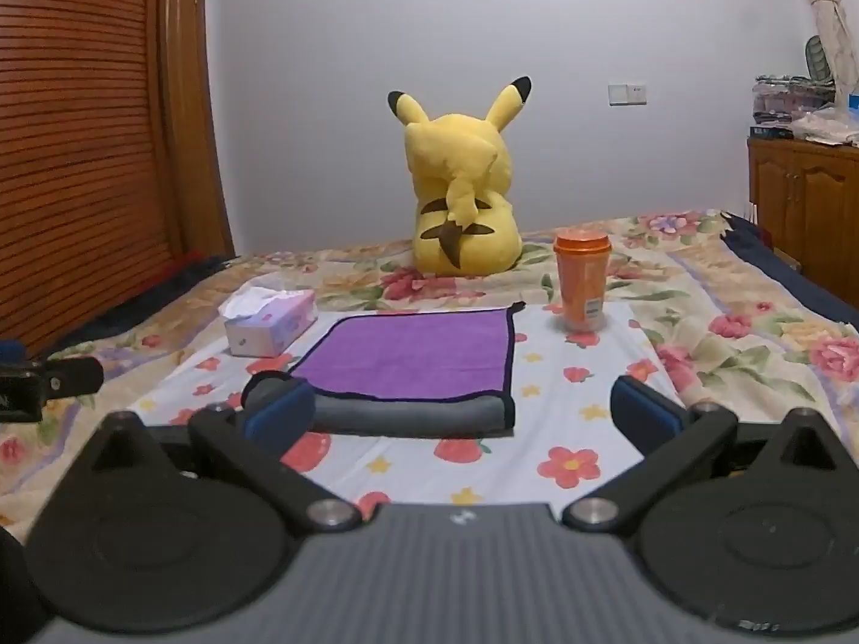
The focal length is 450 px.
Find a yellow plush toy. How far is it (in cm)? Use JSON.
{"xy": [461, 166], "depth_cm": 87.4}
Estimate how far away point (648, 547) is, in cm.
4.6
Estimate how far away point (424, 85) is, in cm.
180.5
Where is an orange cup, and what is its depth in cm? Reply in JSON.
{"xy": [582, 251], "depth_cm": 57.3}
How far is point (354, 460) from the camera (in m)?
0.386
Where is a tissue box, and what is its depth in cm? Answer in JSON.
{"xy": [262, 335], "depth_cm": 60.5}
